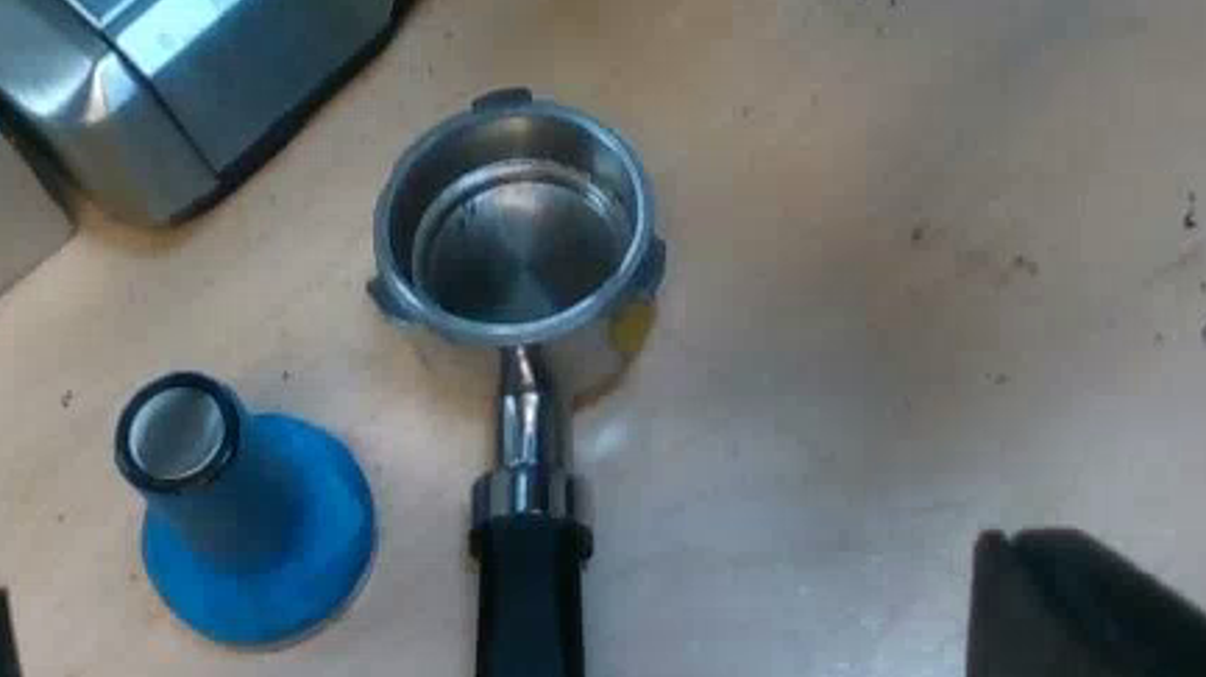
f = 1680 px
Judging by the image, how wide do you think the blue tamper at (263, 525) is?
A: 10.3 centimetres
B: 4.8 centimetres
B
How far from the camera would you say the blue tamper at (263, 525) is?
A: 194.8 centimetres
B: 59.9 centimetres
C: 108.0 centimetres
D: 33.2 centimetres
D
